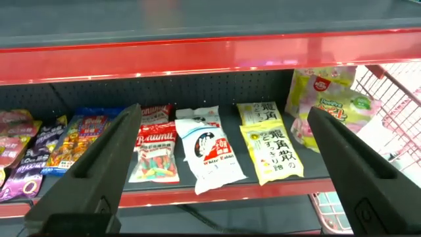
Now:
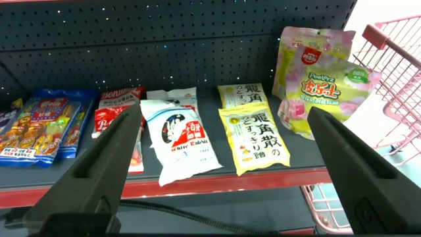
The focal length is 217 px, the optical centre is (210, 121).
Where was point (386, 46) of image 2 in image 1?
[385, 77]
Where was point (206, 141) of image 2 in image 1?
[233, 155]
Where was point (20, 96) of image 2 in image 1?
[64, 113]
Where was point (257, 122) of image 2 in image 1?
[274, 138]
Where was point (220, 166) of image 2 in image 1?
[245, 177]
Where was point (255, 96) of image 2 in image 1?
[271, 114]
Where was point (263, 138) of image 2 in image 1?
[280, 152]
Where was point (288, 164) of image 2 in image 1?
[302, 175]
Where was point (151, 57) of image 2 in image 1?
[181, 80]
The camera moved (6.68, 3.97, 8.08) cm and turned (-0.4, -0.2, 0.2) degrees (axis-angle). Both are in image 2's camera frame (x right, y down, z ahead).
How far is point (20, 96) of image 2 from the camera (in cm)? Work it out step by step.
Match in image 1: (64, 113)
Lens distortion: small
With the camera's turn undone = (64, 113) rotated by (0.4, 0.2, -0.2) degrees = (65, 112)
Parallax in x = 65 - 20 = 45 px
Pixels from centre = 65 - 210 = -145 px
Depth = (focal length * move right - pixels from centre * move ahead) / parallax = (217 * 6.68 - (-145) * 8.08) / 45 = (1449.56 - (-1171.6)) / 45 = 2621.16 / 45 = 58.2 cm
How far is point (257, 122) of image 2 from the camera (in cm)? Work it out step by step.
Match in image 1: (274, 138)
Lens distortion: small
With the camera's turn undone = (274, 138) rotated by (0.4, 0.2, -0.2) degrees = (275, 136)
Parallax in x = 275 - 257 = 18 px
Pixels from centre = 275 - 210 = 65 px
Depth = (focal length * move right - pixels from centre * move ahead) / parallax = (217 * 6.68 - 65 * 8.08) / 18 = (1449.56 - 525.2) / 18 = 924.36 / 18 = 51.4 cm
